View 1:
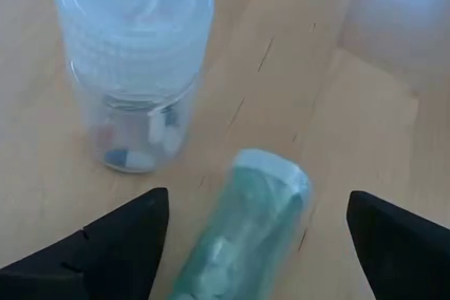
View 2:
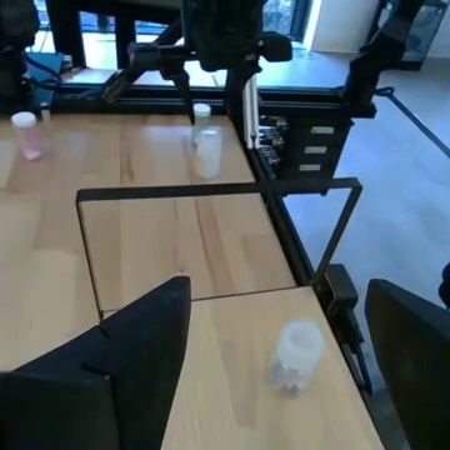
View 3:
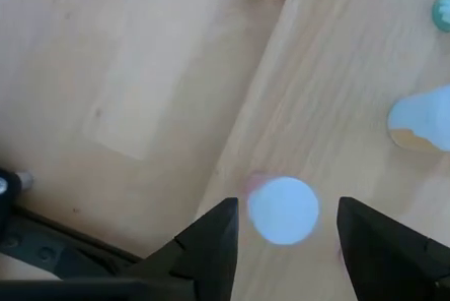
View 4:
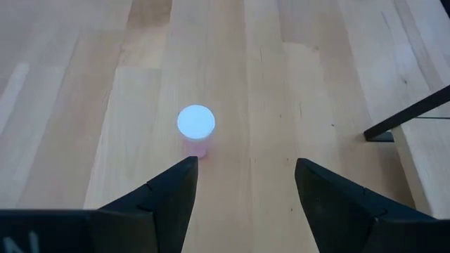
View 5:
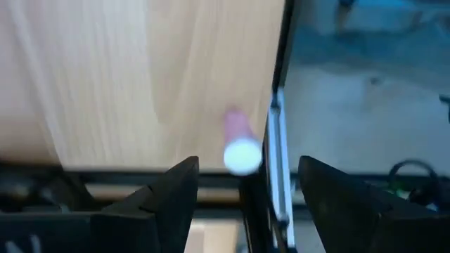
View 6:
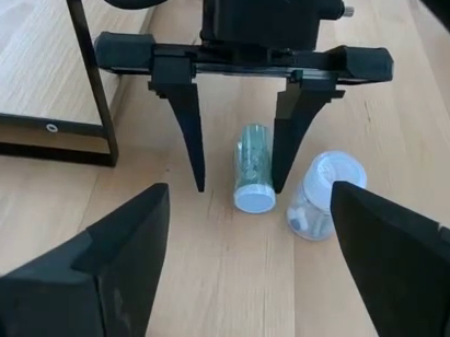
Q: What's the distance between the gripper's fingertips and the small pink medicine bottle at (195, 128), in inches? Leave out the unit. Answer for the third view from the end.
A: 2.4
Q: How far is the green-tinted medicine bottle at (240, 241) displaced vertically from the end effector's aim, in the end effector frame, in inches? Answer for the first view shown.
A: 0.2 down
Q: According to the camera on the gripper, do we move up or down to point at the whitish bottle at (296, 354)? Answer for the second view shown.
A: down
